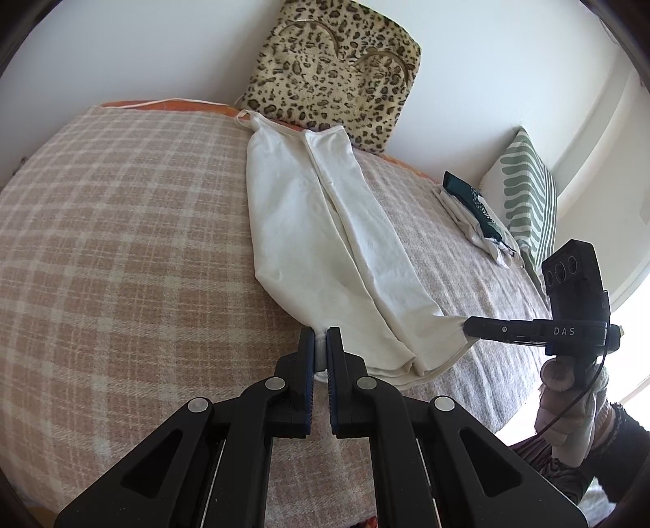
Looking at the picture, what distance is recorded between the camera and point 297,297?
185 mm

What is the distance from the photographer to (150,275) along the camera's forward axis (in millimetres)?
154

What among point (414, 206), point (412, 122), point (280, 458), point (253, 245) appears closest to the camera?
point (280, 458)

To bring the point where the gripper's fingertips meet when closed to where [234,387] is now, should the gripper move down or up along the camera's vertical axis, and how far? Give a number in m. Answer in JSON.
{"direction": "down", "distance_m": 0.038}

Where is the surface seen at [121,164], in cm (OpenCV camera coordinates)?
(-23.7, -12.6, 20.5)

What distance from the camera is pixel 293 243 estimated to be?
22.3 cm

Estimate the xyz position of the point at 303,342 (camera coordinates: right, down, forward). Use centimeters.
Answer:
(-0.7, 3.0, 10.0)

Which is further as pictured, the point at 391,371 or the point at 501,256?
the point at 501,256

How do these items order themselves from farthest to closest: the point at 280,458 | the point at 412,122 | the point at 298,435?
1. the point at 412,122
2. the point at 280,458
3. the point at 298,435

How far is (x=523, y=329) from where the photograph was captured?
0.15 m

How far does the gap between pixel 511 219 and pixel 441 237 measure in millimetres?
610

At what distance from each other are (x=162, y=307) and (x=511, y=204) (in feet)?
3.44

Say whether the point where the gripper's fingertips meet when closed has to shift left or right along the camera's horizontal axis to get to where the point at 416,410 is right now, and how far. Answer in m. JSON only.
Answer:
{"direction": "right", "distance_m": 0.029}

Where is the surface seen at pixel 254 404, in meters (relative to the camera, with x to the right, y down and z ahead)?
(-0.020, 0.039, 0.064)

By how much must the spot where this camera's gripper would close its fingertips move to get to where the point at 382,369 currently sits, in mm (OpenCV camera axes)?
(44, 35, 32)

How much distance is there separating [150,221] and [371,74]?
550mm

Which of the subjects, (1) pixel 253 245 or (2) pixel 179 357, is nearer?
(2) pixel 179 357

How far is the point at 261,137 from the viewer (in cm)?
32.1

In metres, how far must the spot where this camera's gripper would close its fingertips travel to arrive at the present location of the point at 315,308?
0.06

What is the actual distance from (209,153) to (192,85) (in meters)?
0.35

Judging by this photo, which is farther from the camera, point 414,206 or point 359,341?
point 414,206

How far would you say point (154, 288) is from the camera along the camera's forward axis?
0.15 m

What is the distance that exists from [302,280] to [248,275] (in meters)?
0.04

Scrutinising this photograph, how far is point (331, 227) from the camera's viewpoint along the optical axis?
0.839 ft

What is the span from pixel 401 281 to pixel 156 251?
0.777 ft

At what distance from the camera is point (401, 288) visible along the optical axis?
248mm

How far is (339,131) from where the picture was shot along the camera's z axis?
40.5 cm
